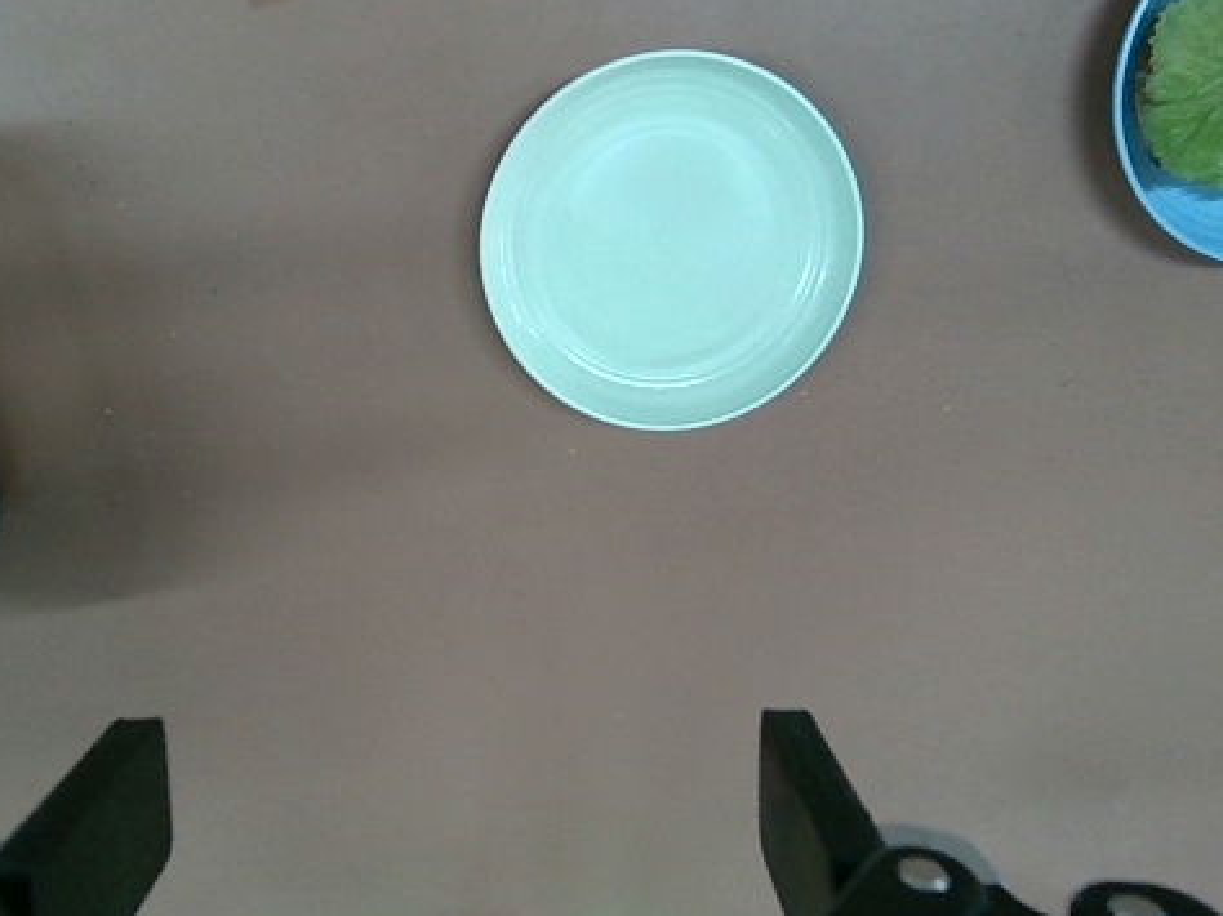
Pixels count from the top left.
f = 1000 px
- In the real world, how wide is the mint-green plate at pixel [672, 223]? No need to be exact. Tell me briefly.
- About 20 centimeters, judging by the image.
